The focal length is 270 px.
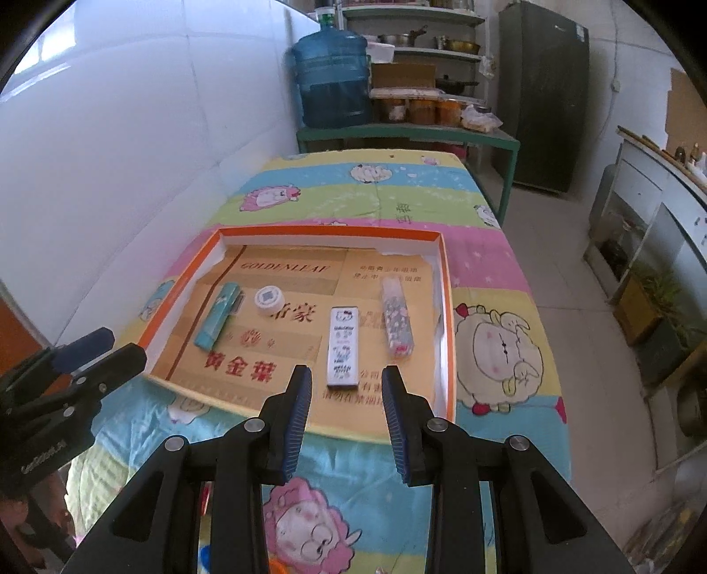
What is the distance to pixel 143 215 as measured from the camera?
0.30 m

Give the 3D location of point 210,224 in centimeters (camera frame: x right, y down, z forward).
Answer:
(-25.0, -14.1, 43.6)

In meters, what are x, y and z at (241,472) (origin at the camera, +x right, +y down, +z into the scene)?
(-0.028, 0.044, 0.057)

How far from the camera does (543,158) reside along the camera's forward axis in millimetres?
1371

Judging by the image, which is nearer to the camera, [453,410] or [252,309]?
[453,410]

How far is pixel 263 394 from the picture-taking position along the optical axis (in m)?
0.21

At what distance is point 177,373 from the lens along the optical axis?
23.1cm

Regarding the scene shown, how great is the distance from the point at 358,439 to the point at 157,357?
23.0 cm

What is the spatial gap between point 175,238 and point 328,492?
16.67 inches

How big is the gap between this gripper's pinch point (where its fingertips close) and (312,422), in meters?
0.09

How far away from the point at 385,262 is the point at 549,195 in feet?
6.77

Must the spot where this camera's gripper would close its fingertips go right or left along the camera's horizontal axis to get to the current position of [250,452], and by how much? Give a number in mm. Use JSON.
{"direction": "left", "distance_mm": 29}

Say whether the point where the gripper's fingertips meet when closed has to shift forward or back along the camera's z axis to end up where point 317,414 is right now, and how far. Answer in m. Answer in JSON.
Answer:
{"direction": "forward", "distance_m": 0.072}

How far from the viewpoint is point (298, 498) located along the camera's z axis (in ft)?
0.51

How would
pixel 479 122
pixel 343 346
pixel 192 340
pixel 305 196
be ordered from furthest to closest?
pixel 479 122 > pixel 305 196 > pixel 192 340 > pixel 343 346

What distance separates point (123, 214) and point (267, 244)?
221 mm

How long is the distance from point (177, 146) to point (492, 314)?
0.52 meters

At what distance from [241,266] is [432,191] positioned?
13.49 inches

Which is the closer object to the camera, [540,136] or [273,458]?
[273,458]

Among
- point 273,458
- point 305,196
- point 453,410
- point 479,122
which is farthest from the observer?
point 479,122

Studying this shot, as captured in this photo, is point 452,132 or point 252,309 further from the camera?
point 452,132

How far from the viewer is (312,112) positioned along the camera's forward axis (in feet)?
2.69

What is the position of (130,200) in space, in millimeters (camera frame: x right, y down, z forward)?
(-306, -143, 270)

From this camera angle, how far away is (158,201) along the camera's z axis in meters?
0.33

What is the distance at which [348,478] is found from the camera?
0.543 feet

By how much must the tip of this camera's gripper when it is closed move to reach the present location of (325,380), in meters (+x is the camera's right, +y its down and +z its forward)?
(-0.020, 0.028, 0.091)

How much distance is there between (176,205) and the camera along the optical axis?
369mm
